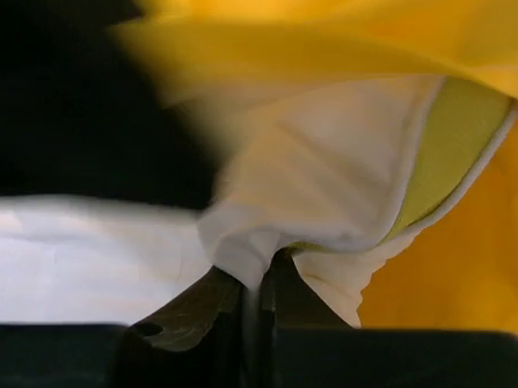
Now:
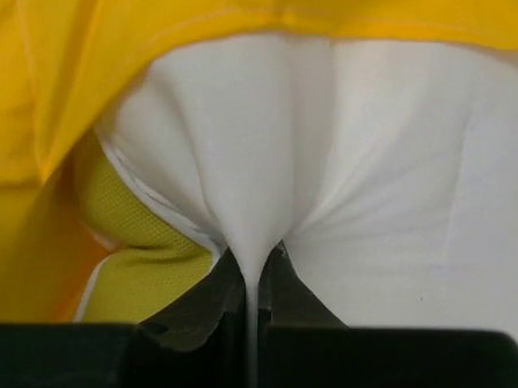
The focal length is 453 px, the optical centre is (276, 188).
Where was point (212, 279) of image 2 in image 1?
on the gripper
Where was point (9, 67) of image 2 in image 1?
out of view
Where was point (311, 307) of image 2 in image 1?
on the gripper
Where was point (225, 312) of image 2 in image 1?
on the gripper
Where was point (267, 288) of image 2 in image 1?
on the gripper
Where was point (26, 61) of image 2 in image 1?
out of view
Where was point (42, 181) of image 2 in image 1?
out of view
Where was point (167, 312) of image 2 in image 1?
on the gripper
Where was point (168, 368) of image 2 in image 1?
on the gripper
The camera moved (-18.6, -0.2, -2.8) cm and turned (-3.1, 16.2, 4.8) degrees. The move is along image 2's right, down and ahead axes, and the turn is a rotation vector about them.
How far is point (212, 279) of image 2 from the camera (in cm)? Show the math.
In image 1: it moves with the camera, so can't triangulate
Depth: about 10.2 cm
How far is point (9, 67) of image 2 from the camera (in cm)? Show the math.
In image 1: out of view, so can't triangulate
Depth: about 17.7 cm
